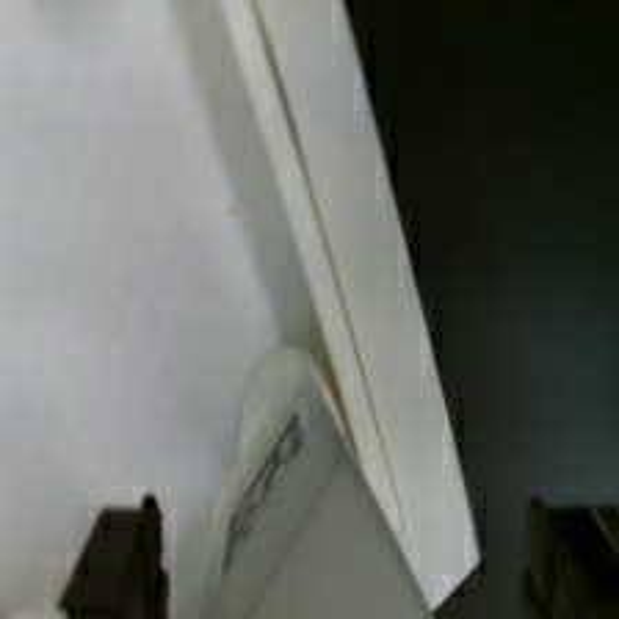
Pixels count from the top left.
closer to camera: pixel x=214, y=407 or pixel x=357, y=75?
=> Pixel x=357, y=75.
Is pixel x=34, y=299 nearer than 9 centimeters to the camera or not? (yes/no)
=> No.
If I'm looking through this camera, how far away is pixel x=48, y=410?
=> About 13.9 centimeters.
